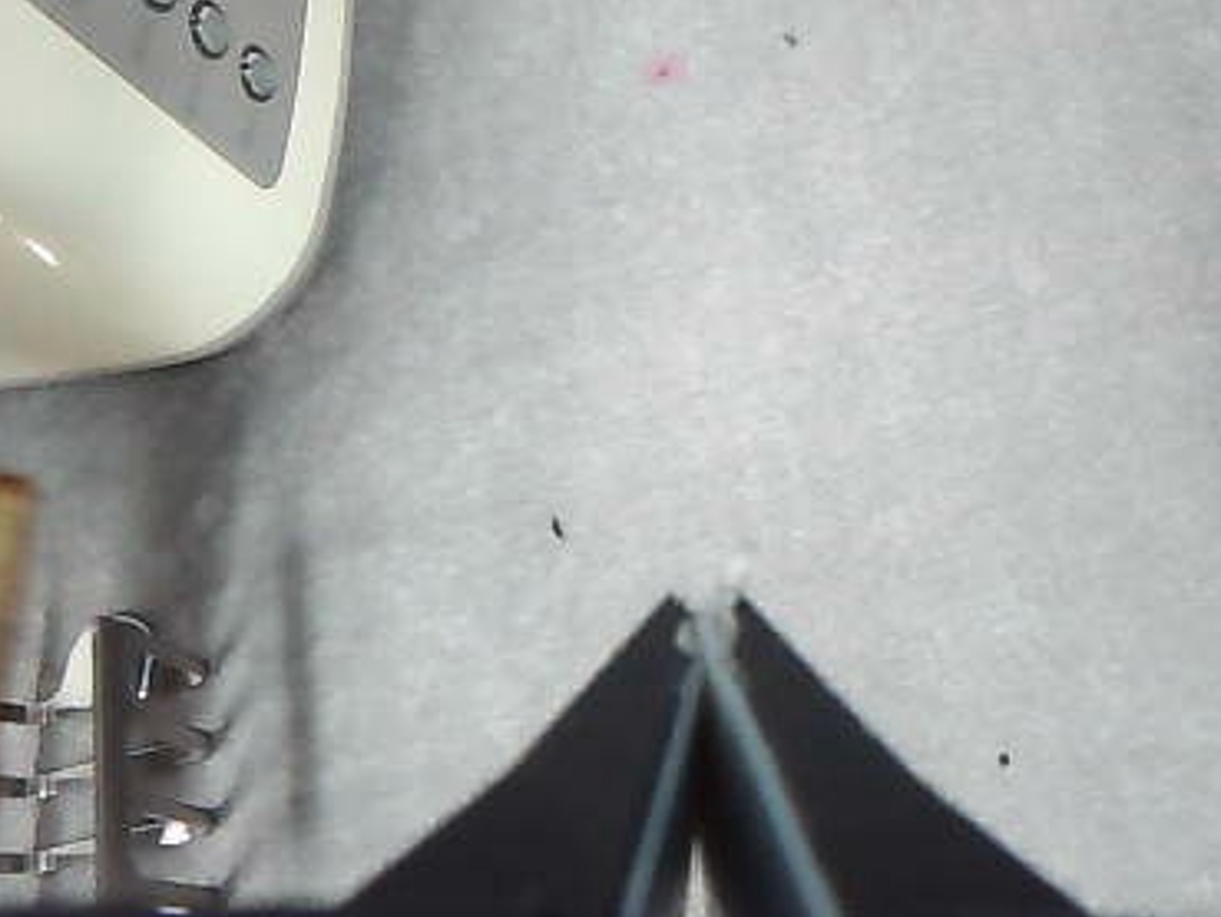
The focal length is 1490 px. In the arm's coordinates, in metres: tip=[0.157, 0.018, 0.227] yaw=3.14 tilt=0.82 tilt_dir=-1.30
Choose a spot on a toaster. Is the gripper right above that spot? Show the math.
Toaster: pixel (1, 28)
Spot straight below the gripper: (998, 840)
Error right in the picture ≈ -0.169 m
Error up in the picture ≈ 0.142 m
Picture right, in the arm's axes = (cos(yaw), sin(yaw)) = (cos(3.14), sin(3.14)) = (-1.000, 0.002)
Picture up, in the arm's axes = (-sin(yaw), cos(yaw)) = (-0.002, -1.000)
Move = error right × picture right + error up × picture up = -0.169 × (-1.000, 0.002) + 0.142 × (-0.002, -1.000) = (0.169, -0.142) m
Target = tip + move = (0.157, 0.018) + (0.169, -0.142) = (0.326, -0.124) m
Length of the move = √(0.169² + (-0.142)²) = 0.221 m
Lined up (within 0.02 m)? 0.221 ≥ 0.02, so no
